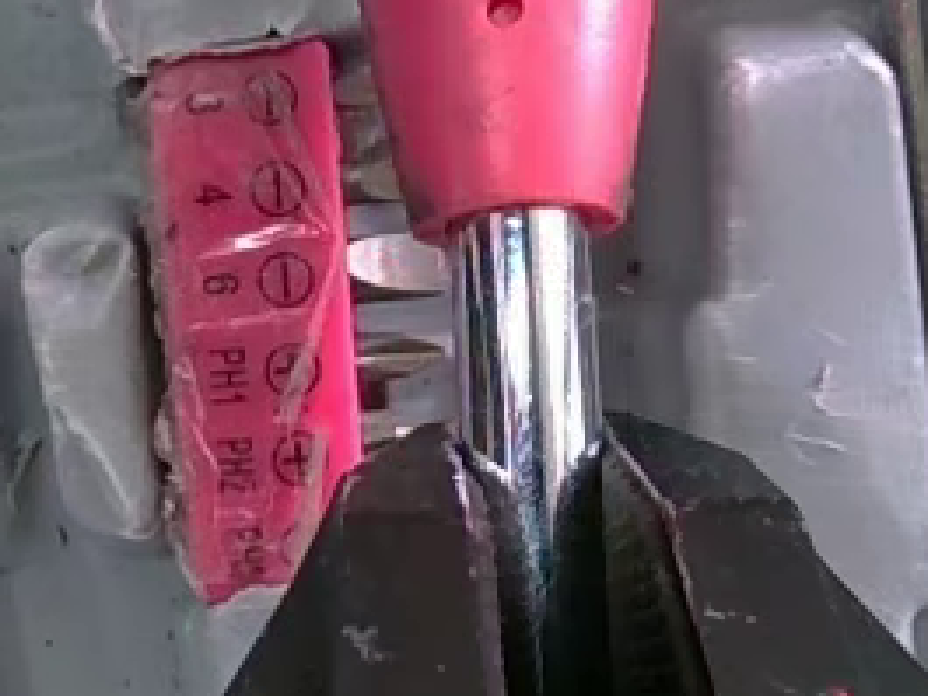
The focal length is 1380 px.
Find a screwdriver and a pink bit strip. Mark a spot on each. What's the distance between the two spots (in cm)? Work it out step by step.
Screwdriver: at (905, 43), depth ≈ 11.7 cm
Pink bit strip: at (239, 361), depth ≈ 11.9 cm
Gap in the image plane ≈ 6.3 cm
Depth gap = 11.9 - 11.7 = 0.2 cm
Total distance = √(gap in the image plane² + depth gap²) = √(6.3² + 0.2²) = 6.3 cm
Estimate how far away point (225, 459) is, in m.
0.12
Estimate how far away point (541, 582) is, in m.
0.09
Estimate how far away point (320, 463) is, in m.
0.12
